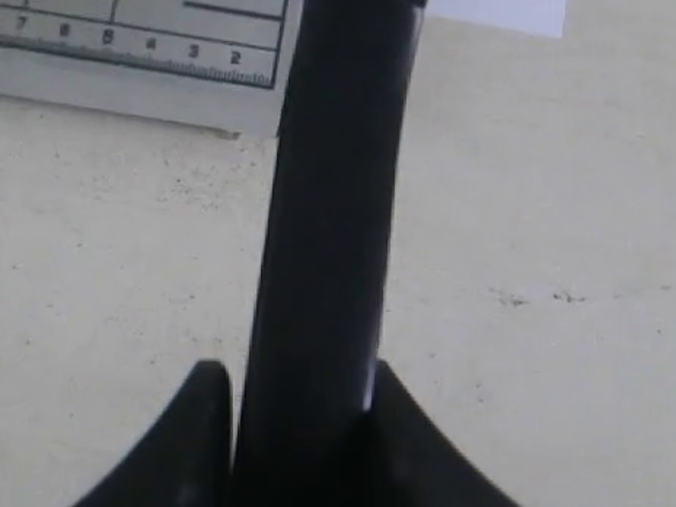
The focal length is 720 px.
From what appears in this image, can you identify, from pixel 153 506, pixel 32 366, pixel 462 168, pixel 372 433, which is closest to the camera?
pixel 153 506

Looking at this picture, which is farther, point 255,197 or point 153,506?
point 255,197

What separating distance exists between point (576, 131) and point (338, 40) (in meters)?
0.13

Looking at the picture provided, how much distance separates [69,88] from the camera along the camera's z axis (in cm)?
17.5

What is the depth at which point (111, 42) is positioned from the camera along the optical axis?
16.2cm

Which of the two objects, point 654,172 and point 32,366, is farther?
point 654,172

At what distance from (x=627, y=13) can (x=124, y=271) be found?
6.51 inches

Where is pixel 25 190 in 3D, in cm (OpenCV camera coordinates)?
(-8.5, -1.7, 19.1)

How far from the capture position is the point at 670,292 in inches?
8.22

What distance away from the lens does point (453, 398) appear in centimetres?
19.7

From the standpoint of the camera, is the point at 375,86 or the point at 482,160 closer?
the point at 375,86

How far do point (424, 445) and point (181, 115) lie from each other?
124 mm

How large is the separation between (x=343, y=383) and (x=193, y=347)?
0.344ft

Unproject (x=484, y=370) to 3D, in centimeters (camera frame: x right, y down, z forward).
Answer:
(3.9, 3.2, 19.9)

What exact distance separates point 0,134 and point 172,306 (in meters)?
0.07

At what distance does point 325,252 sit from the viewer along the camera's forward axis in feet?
0.31

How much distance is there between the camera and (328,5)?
100 mm

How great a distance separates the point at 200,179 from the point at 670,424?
0.472 feet

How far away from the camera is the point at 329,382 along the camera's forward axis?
0.09 meters

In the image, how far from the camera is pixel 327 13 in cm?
10.0

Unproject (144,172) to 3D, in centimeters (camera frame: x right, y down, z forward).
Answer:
(-5.4, -2.2, 19.6)

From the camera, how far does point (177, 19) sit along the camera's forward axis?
0.16 metres

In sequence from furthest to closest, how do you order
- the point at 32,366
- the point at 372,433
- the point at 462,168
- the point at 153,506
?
the point at 462,168
the point at 32,366
the point at 372,433
the point at 153,506
